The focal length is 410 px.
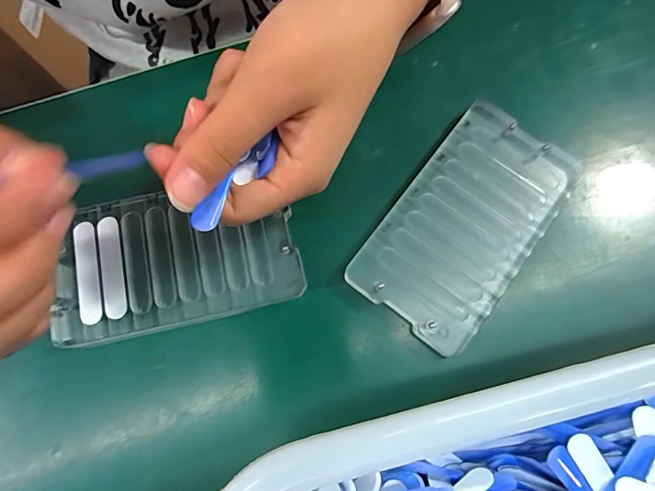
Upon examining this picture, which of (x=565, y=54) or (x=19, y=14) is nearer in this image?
(x=565, y=54)

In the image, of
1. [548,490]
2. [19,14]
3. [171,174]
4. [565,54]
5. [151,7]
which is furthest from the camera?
[19,14]

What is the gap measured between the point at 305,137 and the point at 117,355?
146 millimetres

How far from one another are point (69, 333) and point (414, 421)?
17.2 centimetres

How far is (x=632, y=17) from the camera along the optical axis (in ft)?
0.81

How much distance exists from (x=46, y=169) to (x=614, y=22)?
0.30m

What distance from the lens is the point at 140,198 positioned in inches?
8.37

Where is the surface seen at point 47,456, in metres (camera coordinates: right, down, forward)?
(-0.133, 0.100, 0.195)

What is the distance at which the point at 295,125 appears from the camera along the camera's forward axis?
159 millimetres

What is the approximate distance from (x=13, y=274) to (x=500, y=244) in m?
0.20

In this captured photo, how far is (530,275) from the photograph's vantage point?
21.3 cm

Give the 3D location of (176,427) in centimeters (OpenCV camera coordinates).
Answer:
(-7.3, 8.8, 19.8)

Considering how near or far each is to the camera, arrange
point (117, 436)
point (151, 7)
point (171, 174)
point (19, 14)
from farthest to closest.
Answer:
1. point (19, 14)
2. point (151, 7)
3. point (117, 436)
4. point (171, 174)

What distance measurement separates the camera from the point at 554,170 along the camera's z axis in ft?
0.71

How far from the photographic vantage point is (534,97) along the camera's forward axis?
239mm

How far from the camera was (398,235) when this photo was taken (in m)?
0.21

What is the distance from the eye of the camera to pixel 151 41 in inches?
11.20

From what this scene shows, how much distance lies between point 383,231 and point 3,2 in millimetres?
732

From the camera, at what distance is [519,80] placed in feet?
0.79

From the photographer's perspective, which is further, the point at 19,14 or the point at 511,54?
the point at 19,14

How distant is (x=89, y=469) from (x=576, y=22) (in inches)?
14.05

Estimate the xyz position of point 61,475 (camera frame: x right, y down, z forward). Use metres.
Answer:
(-0.125, 0.108, 0.192)
